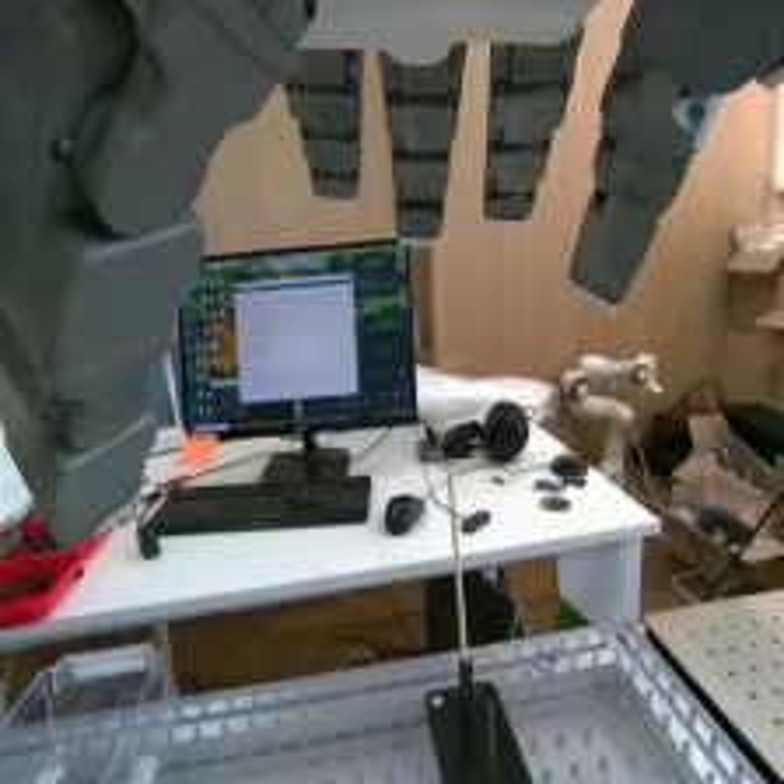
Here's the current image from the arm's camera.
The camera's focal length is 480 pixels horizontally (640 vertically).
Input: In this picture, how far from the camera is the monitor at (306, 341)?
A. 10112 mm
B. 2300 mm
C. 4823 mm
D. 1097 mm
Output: D
